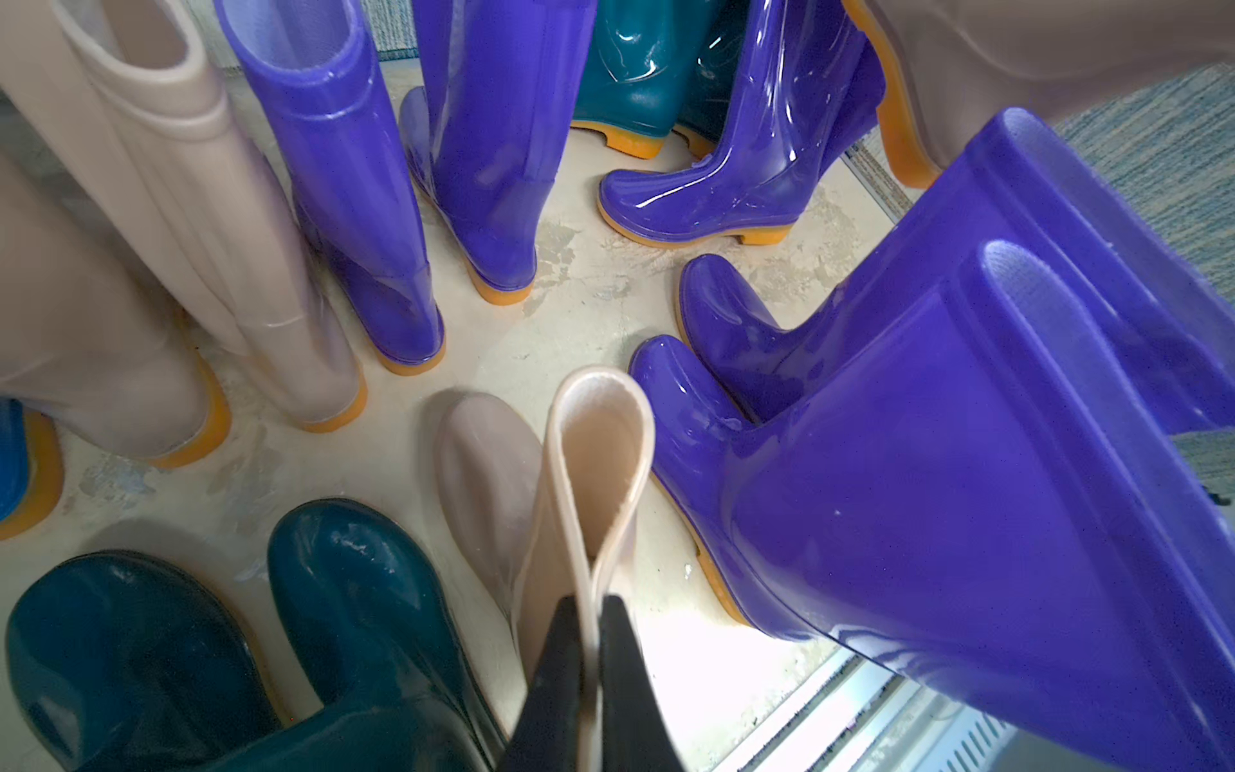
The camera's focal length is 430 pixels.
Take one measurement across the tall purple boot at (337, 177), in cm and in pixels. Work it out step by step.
True size ≈ 4.7 cm
Opposite edges: (294, 195), (402, 152)
Apparent size = √((402 − 294)² + (195 − 152)²) = 116 px
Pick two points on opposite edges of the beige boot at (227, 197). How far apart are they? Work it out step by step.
True size ≈ 4.1 cm
Opposite edges: (170, 226), (273, 175)
Apparent size = √((273 − 170)² + (226 − 175)²) = 115 px
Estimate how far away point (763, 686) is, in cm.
33.5
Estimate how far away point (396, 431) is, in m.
0.348
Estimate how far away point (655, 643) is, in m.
0.329
